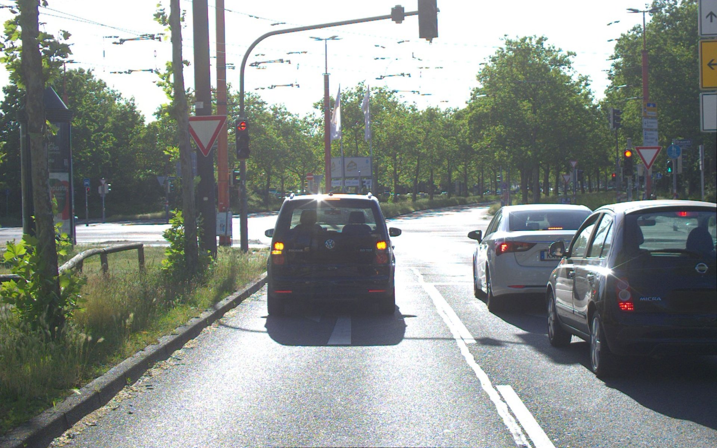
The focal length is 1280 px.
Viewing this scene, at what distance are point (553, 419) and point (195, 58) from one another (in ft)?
43.9

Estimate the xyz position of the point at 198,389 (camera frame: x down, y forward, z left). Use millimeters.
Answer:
(1373, 10405, 1286)

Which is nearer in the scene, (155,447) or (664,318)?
(155,447)

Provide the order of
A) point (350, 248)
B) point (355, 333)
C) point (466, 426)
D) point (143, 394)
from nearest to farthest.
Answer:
point (466, 426), point (143, 394), point (355, 333), point (350, 248)

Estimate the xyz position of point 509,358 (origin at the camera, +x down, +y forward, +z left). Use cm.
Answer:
(134, 1234, -148)

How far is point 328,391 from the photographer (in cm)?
1034

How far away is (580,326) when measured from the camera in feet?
40.3

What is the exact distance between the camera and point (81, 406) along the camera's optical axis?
8.72 meters

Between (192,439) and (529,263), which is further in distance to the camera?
(529,263)

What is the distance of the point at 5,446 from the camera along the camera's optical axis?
24.0 ft

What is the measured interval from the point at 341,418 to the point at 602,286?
305 centimetres

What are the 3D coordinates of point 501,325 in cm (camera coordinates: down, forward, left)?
(130, 1573, -178)

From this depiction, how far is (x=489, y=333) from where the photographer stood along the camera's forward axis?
14745mm

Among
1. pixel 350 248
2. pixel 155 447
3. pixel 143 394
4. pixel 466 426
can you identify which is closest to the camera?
pixel 155 447

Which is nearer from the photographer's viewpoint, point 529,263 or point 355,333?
point 355,333

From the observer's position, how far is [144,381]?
10608mm

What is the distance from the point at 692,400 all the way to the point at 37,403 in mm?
4942

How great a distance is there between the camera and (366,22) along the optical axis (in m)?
26.1

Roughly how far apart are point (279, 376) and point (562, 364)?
109 inches

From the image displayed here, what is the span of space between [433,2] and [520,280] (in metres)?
10.0

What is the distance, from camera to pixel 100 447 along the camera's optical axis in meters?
8.00

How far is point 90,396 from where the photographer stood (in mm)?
9207

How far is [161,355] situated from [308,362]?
143 cm
